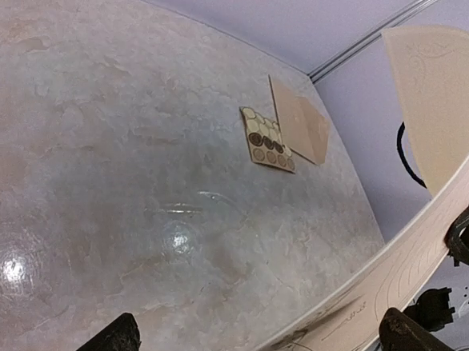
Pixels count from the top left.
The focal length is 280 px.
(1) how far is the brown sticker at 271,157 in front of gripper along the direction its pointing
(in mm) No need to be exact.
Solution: about 391 millimeters
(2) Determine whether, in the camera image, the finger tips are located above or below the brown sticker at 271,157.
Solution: below
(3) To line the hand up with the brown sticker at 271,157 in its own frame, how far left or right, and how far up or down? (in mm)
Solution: right: 28 millimeters; down: 72 millimeters
